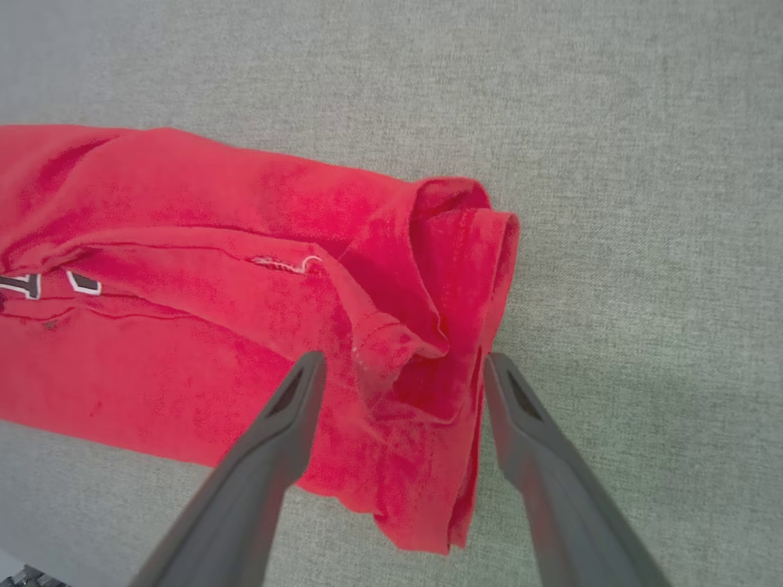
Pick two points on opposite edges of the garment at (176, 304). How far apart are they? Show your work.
Actual size ≈ 14.3 cm
Edge pixels: (152, 453), (204, 139)
Size in pixels = √((204 − 152)² + (453 − 139)²) = 318 px
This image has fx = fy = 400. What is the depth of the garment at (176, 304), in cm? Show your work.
Depth = focal length × actual size / size in pixels = 400 × 14.3 / 318 = 18.0 cm
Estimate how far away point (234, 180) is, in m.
0.165
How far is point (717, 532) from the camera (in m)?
0.132
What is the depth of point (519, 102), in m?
0.165
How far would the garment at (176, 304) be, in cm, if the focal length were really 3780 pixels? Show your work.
Depth = focal length × actual size / size in pixels = 3780 × 14.3 / 318 = 170.0 cm
